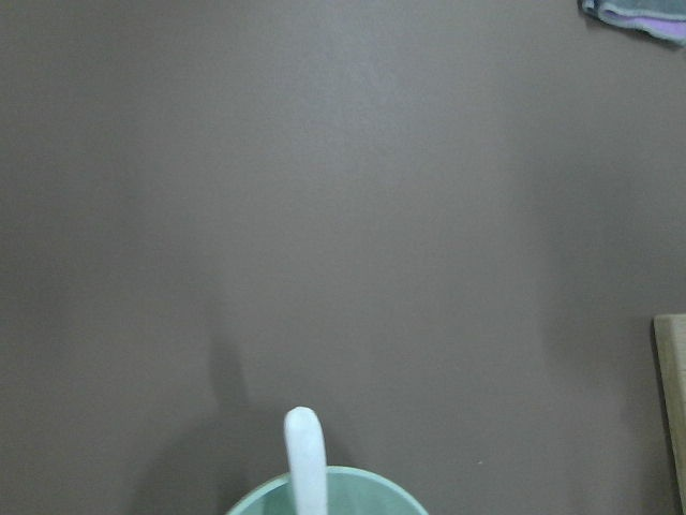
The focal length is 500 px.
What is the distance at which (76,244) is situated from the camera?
273 millimetres

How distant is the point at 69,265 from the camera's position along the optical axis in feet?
0.886

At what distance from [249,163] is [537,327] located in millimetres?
227

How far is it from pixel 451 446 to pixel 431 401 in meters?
0.031

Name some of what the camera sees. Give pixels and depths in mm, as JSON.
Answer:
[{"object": "spoon handle", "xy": [303, 455], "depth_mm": 225}]

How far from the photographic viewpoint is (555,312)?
1.176 ft

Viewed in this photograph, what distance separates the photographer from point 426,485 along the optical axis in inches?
12.14

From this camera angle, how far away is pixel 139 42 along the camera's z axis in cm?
30.2

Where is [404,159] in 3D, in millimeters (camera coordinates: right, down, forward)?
(42, -69, 343)

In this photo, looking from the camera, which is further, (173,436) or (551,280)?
(551,280)

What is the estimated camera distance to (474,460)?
32.0cm

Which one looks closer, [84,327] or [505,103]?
[84,327]

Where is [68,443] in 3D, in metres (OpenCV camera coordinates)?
(-0.142, 0.094, 0.256)

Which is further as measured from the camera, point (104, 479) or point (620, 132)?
point (620, 132)

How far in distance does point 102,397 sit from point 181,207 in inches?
4.43

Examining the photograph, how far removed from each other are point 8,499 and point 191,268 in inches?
5.69

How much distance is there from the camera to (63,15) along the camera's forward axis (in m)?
0.291

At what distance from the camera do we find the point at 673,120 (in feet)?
1.400
